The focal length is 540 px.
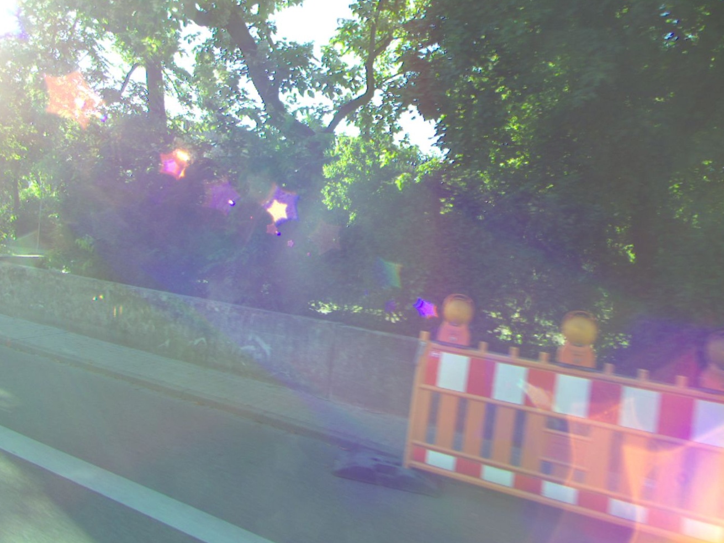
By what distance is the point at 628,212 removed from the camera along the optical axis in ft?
27.5

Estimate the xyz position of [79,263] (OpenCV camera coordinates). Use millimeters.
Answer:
(-4778, -133, 8907)

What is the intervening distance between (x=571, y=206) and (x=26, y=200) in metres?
38.3

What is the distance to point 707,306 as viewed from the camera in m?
5.80

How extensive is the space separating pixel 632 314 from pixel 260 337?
456cm

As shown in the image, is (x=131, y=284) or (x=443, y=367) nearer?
(x=443, y=367)

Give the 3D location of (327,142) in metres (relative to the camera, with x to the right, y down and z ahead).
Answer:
(-0.54, -1.96, 8.56)

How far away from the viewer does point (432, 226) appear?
22.4 feet

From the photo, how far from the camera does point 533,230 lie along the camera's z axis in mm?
6489

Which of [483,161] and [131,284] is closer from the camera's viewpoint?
[483,161]

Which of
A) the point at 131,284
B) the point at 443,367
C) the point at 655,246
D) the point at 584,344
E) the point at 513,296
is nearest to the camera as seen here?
the point at 443,367

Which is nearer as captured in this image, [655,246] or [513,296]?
[513,296]

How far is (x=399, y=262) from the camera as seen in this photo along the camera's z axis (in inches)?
275

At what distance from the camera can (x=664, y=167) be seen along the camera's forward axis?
7.42m

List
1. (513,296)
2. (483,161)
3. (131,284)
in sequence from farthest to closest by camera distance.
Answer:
(131,284)
(483,161)
(513,296)

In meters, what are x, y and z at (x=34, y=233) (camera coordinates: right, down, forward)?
(-18.98, -2.11, 30.40)

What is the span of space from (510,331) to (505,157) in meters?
2.15

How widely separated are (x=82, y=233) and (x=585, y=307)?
758 centimetres

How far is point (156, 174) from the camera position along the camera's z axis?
9346 mm

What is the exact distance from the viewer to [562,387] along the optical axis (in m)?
3.77

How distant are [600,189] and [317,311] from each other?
468 cm

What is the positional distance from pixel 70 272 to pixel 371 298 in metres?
5.43

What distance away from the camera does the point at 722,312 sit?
5.62 m
